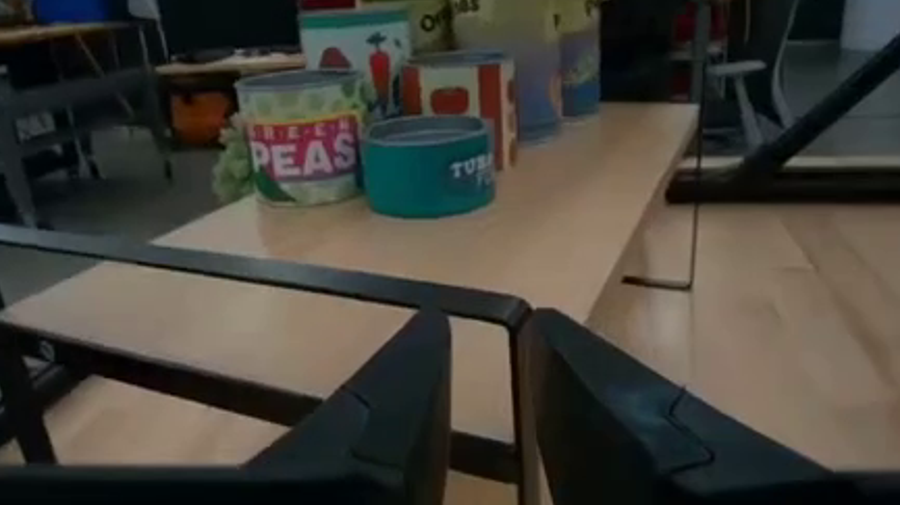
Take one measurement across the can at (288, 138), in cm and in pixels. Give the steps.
Actual size ≈ 5.2 cm
Edges: (248, 138), (358, 138)
Apparent size = 358 - 248 = 110 px
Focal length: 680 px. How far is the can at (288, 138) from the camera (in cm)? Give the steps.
Depth = focal length * actual size / apparent size = 680 * 5.2 / 110 = 32.1 cm
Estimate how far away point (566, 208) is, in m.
0.293
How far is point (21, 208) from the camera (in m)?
3.268
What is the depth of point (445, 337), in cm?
9.2
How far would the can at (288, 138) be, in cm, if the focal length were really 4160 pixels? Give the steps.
Depth = focal length * actual size / apparent size = 4160 * 5.2 / 110 = 196.7 cm
